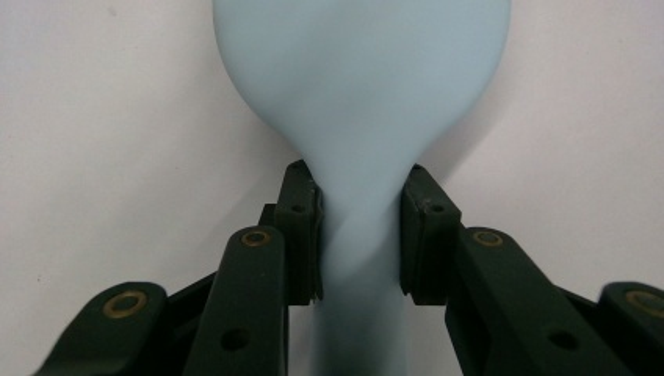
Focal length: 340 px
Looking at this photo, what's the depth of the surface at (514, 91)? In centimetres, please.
11.2
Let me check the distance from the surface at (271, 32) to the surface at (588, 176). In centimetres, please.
10.9
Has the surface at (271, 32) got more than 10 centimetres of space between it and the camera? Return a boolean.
False
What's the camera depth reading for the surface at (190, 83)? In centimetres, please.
11.3
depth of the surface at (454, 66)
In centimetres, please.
7.1
